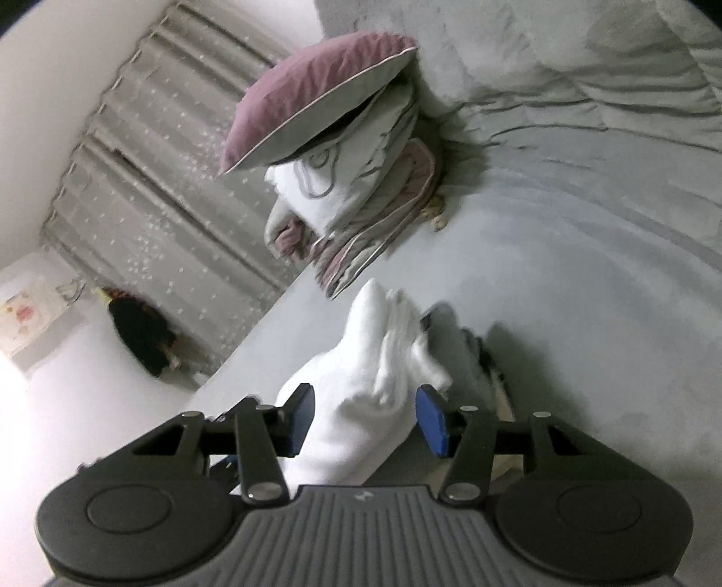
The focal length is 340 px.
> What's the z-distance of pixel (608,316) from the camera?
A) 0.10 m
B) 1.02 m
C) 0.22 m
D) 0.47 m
C
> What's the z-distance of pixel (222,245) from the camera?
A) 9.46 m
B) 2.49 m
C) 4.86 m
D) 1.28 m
B
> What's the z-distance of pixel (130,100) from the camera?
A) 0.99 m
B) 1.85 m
B
